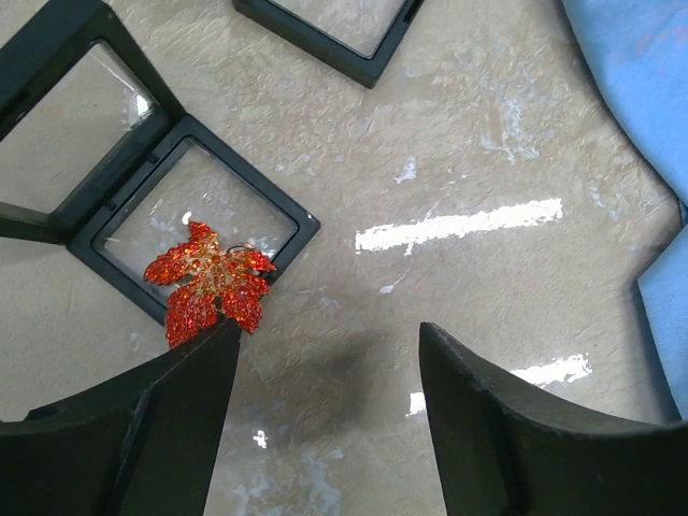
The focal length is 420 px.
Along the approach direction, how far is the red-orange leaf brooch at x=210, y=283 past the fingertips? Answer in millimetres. 16
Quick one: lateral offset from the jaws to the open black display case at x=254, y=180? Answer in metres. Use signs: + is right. -0.029
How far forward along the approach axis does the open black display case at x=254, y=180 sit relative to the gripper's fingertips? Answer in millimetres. 51
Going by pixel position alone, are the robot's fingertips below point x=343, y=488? no
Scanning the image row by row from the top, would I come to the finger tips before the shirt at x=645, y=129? no
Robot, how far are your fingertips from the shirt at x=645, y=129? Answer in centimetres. 16.5
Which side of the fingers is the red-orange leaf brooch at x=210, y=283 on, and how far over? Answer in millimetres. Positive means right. -43
